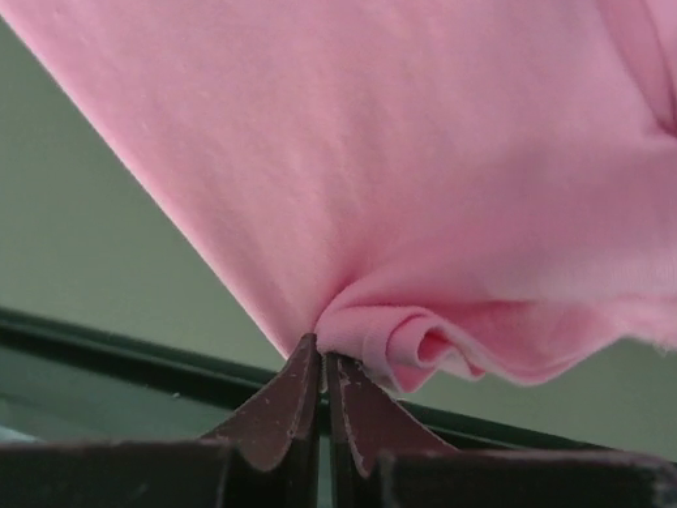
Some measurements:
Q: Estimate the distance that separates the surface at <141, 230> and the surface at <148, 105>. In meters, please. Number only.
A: 0.067
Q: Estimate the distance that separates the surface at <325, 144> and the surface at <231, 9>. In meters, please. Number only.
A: 0.039
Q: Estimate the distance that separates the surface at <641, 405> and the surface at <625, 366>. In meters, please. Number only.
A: 0.019
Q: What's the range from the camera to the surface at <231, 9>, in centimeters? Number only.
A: 12.4
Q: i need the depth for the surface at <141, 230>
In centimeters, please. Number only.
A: 19.5
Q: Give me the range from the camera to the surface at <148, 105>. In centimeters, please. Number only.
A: 14.1
